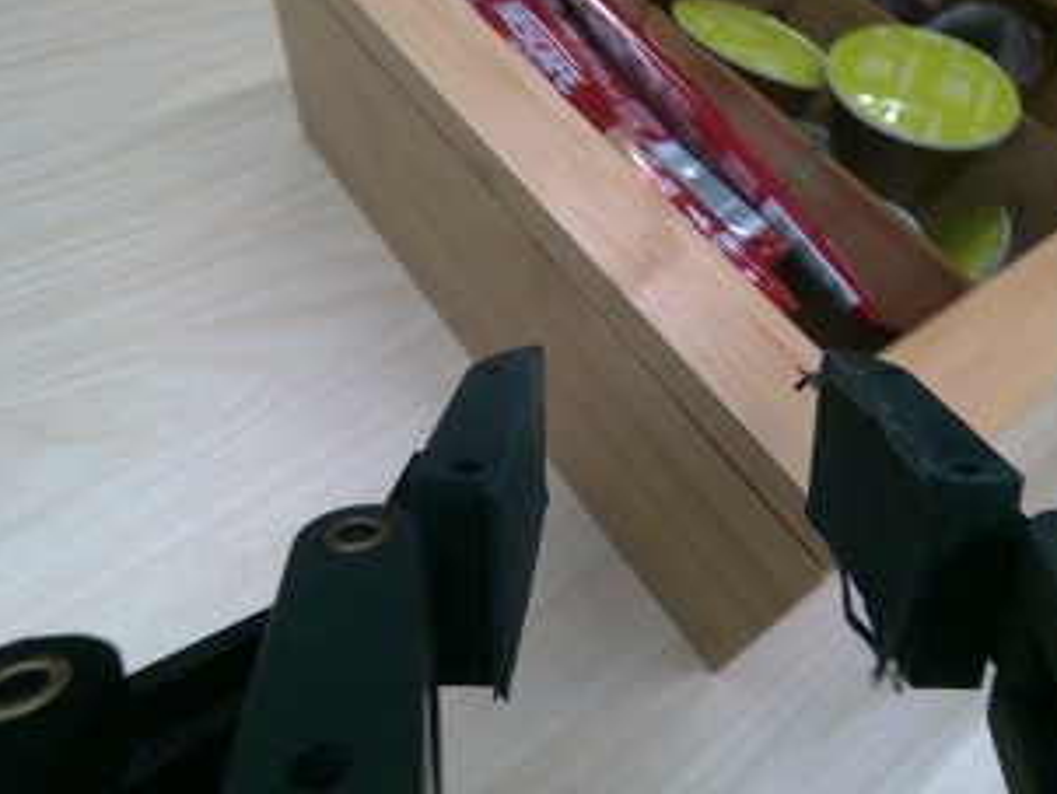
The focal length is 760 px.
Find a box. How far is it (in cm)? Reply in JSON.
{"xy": [554, 260], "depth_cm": 15.9}
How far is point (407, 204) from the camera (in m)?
0.22
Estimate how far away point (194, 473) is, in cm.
19.9
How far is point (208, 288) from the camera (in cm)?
23.1
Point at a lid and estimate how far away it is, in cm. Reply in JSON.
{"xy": [925, 89], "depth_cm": 20.4}
